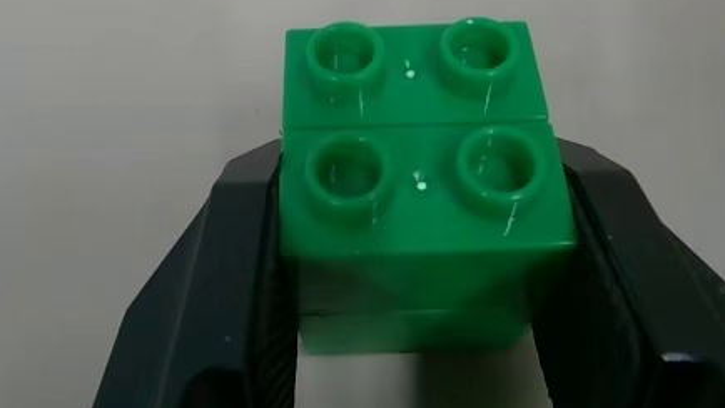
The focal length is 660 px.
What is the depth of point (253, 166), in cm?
8.4
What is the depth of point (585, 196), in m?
0.075
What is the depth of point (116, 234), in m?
0.106
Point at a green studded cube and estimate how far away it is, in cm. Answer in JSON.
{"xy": [425, 214], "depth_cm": 7.4}
